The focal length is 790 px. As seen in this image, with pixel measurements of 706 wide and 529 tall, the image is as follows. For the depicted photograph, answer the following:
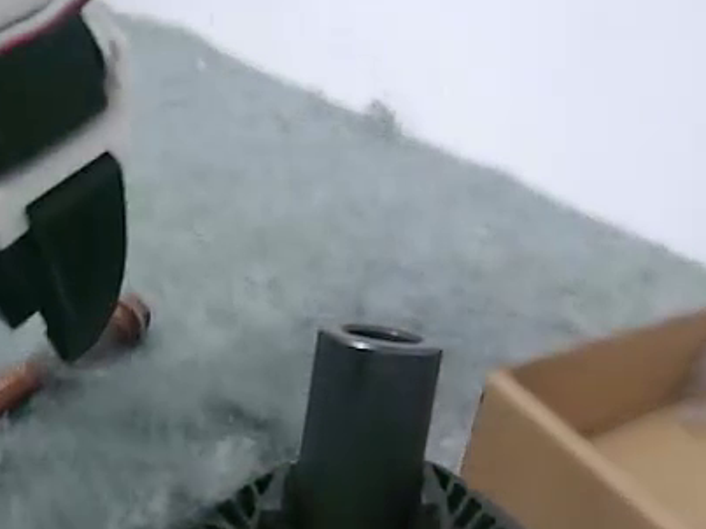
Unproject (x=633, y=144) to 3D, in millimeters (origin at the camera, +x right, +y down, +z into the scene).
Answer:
(157, -67, 442)

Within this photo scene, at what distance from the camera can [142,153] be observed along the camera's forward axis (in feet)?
1.340

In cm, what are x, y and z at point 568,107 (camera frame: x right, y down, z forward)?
(12.6, -9.1, 46.1)

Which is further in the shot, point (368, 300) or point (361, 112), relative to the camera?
point (361, 112)

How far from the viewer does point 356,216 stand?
39.6cm

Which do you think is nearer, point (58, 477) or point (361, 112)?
point (58, 477)

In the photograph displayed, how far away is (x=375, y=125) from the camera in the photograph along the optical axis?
21.07 inches

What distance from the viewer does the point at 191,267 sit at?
316 mm

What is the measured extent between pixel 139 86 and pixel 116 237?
13.36 inches

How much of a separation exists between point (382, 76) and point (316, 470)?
0.453 meters

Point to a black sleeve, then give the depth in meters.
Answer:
[361, 428], 0.113 meters

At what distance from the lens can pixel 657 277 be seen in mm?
409

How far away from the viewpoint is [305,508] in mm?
117

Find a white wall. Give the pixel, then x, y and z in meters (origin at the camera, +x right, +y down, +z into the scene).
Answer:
[561, 58], at (0.120, -0.118, 0.456)

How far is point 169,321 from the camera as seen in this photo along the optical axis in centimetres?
27.8

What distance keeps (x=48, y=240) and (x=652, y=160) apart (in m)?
0.359

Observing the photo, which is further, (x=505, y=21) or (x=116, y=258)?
(x=505, y=21)

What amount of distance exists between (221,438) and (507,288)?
17.7 cm

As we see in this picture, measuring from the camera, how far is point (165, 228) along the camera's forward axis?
0.342 meters
